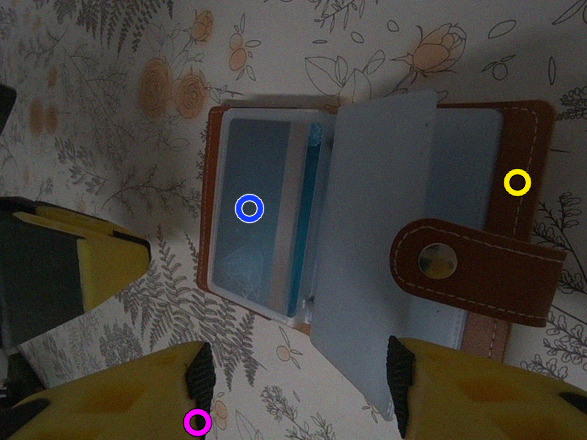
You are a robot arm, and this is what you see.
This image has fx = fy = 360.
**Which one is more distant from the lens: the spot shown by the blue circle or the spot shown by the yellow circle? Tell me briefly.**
the spot shown by the blue circle

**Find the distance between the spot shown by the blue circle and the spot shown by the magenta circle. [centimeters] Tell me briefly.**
I get 10.4 centimetres.

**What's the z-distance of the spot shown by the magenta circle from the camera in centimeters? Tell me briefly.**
It's roughly 8.0 centimetres from the lens.

